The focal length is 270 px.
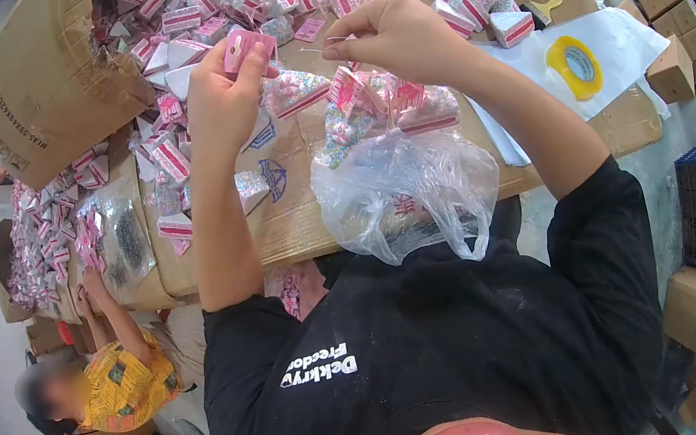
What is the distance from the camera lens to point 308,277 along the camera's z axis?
0.94 m

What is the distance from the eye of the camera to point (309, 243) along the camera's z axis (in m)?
0.49

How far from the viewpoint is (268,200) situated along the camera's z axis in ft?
1.64

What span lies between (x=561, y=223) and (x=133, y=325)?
1026 millimetres

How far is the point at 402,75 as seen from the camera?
0.20m

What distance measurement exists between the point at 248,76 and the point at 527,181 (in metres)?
0.49

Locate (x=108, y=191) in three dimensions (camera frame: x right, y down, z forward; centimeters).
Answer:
(-76.5, -8.4, 60.7)

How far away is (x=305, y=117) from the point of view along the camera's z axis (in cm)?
47.4

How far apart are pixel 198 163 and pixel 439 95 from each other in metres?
0.30

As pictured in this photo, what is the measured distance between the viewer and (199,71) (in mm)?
196

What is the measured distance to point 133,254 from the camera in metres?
0.57

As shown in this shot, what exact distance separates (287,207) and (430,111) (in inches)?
11.86

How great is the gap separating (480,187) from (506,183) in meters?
0.09

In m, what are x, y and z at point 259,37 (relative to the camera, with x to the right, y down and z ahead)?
(-0.090, -0.183, 0.221)

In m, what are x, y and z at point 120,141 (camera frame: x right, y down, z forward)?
(-0.687, -0.231, 0.580)

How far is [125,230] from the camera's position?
1.876ft

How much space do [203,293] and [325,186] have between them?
0.747 feet

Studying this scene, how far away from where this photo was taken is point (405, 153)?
13.59 inches

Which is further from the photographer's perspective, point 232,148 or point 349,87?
point 349,87
